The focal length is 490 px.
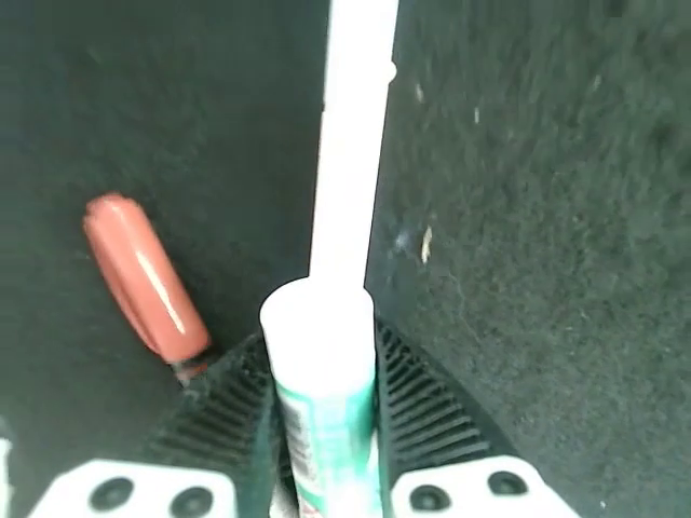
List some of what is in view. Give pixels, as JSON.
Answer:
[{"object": "white pen", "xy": [351, 141]}]

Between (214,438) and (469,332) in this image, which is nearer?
(214,438)

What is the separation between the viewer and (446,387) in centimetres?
10.2

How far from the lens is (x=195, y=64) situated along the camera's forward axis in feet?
0.43

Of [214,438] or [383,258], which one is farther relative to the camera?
[383,258]

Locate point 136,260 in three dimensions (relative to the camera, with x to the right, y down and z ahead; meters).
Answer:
(-0.054, 0.003, 0.131)

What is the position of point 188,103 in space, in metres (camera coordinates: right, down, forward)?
(-0.042, -0.041, 0.135)

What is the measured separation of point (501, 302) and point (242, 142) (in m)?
0.09

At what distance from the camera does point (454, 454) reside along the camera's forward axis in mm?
89

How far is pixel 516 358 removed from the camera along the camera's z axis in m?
0.14

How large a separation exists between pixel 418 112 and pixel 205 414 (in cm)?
9.1

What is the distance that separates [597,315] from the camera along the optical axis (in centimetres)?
13.9

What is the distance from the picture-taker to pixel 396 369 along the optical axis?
10.8cm

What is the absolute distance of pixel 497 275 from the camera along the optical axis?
13.9 cm

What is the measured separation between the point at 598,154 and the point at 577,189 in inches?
0.40

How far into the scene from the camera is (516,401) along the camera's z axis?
0.482 feet
